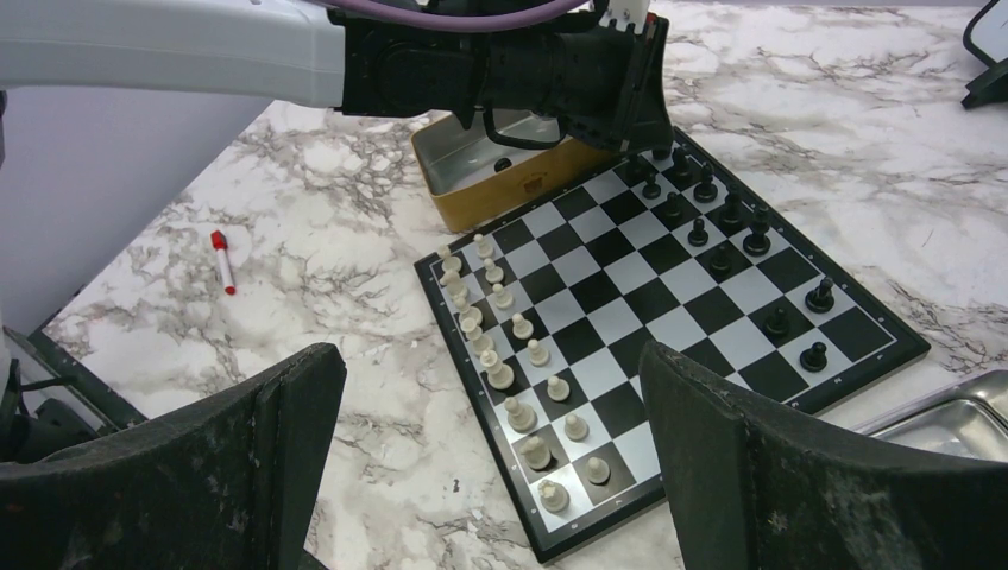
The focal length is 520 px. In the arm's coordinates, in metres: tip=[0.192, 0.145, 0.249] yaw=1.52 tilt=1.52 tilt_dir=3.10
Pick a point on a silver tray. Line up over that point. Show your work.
Silver tray: pixel (953, 422)
Going straight down, the gripper lands at: (595, 523)
Gap right in the image ~ 0.220 m
Gap up in the image ~ 0.043 m
Image right, in the arm's axes = (cos(yaw), sin(yaw)) = (cos(1.52), sin(1.52)) = (0.051, 0.999)
Image up, in the arm's axes = (-sin(yaw), cos(yaw)) = (-0.999, 0.051)
Move = gap right * image right + gap up * image up = 0.220 * (0.051, 0.999) + 0.043 * (-0.999, 0.051) = (-0.032, 0.222) m
Target = tip + move = (0.192, 0.145) + (-0.032, 0.222) = (0.160, 0.367) m
Length of the move = sqrt((-0.032)**2 + 0.222**2) = 0.224 m
Lined up before moving (within 0.02 m)? 0.224 >= 0.02, so no
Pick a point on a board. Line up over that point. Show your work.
Board: pixel (613, 285)
Going straight down, the gripper lands at: (595, 523)
Gap right in the image ~ 0.034 m
Gap up in the image ~ 0.174 m
Image right, in the arm's axes = (cos(yaw), sin(yaw)) = (cos(1.52), sin(1.52)) = (0.051, 0.999)
Image up, in the arm's axes = (-sin(yaw), cos(yaw)) = (-0.999, 0.051)
Move = gap right * image right + gap up * image up = 0.034 * (0.051, 0.999) + 0.174 * (-0.999, 0.051) = (-0.172, 0.043) m
Target = tip + move = (0.192, 0.145) + (-0.172, 0.043) = (0.020, 0.188) m
Length of the move = sqrt((-0.172)**2 + 0.043**2) = 0.177 m
Lined up before moving (within 0.02 m)? 0.177 >= 0.02, so no
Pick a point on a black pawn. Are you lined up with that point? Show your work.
Black pawn: pixel (813, 355)
Going straight down, the gripper lands at: (595, 523)
Gap right in the image ~ 0.152 m
Gap up in the image ~ 0.087 m
Image right, in the arm's axes = (cos(yaw), sin(yaw)) = (cos(1.52), sin(1.52)) = (0.051, 0.999)
Image up, in the arm's axes = (-sin(yaw), cos(yaw)) = (-0.999, 0.051)
Move = gap right * image right + gap up * image up = 0.152 * (0.051, 0.999) + 0.087 * (-0.999, 0.051) = (-0.079, 0.156) m
Target = tip + move = (0.192, 0.145) + (-0.079, 0.156) = (0.113, 0.301) m
Length of the move = sqrt((-0.079)**2 + 0.156**2) = 0.175 m
Lined up (within 0.02 m)? 0.175 >= 0.02, so no
